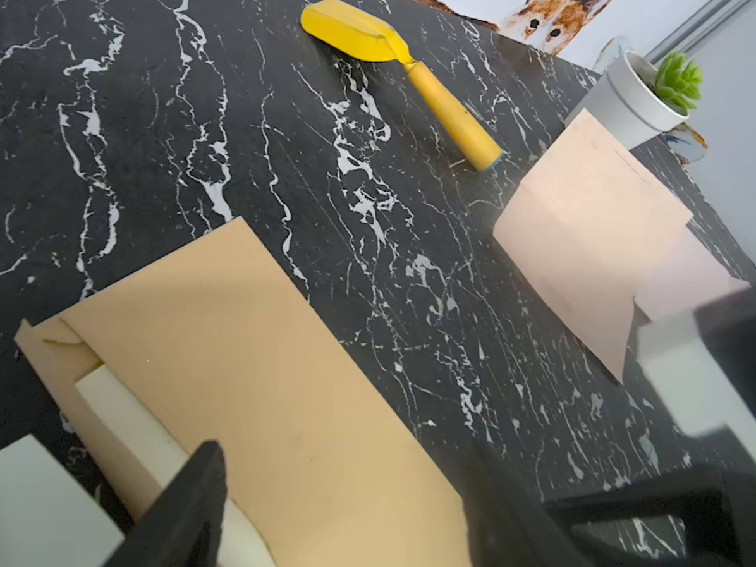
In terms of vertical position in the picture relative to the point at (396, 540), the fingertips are further up.
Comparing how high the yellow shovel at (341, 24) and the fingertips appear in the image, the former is higher.
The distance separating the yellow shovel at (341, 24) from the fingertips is 0.316 metres.
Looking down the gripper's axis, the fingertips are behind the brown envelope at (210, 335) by 0.087 metres.
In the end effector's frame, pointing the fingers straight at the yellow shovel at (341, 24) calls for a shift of 0.004 metres to the left and 0.067 metres up.
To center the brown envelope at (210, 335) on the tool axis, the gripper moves 0.062 metres to the left and 0.041 metres down.
